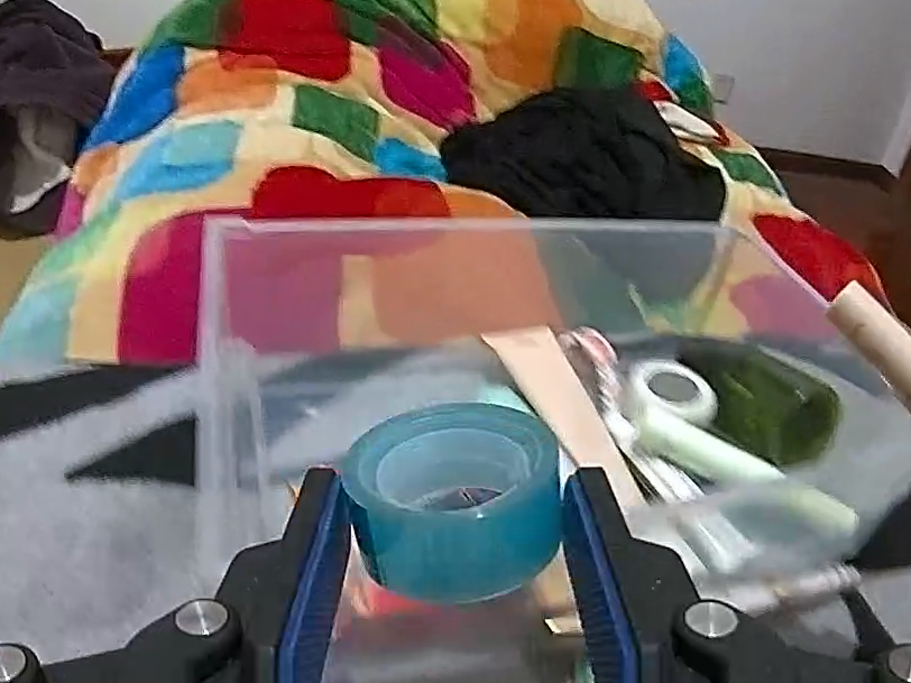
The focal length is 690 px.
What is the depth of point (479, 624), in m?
0.179
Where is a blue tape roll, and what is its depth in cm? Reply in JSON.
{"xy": [454, 517], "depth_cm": 10.7}
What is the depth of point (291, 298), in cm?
28.1
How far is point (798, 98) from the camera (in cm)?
203.6
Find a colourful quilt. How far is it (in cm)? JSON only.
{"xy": [404, 63], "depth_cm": 79.2}
